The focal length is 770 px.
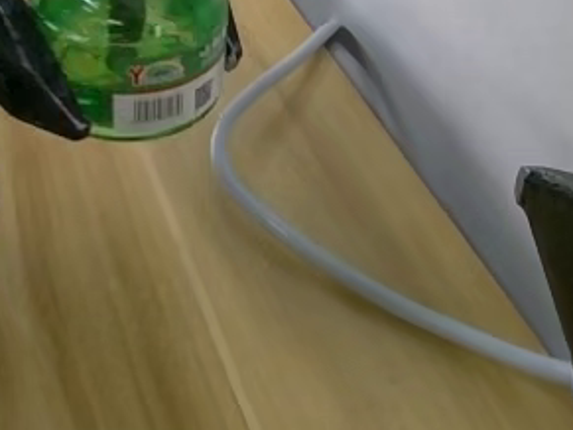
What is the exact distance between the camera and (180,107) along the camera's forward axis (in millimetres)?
166

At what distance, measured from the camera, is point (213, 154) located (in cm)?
32.1

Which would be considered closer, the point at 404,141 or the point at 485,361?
the point at 485,361

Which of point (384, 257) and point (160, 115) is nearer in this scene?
point (160, 115)

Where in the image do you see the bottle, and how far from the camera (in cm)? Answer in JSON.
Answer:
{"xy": [123, 32], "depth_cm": 15.0}

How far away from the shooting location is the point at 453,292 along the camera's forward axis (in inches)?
11.57

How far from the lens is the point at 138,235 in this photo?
30.9 cm

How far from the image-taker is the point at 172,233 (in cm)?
31.0

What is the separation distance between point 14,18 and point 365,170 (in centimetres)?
19.9

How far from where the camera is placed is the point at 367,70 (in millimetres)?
414

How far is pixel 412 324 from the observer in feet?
0.93

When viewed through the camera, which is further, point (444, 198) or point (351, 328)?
point (444, 198)

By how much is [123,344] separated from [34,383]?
0.03 metres

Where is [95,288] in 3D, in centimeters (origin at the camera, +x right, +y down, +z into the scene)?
(-7.3, 2.8, 29.5)

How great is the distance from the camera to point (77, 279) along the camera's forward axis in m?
0.30

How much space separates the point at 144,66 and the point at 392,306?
0.16 meters

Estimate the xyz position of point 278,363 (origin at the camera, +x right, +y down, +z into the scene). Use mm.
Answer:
(-4, 51, 276)

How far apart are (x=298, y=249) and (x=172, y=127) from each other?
0.14m
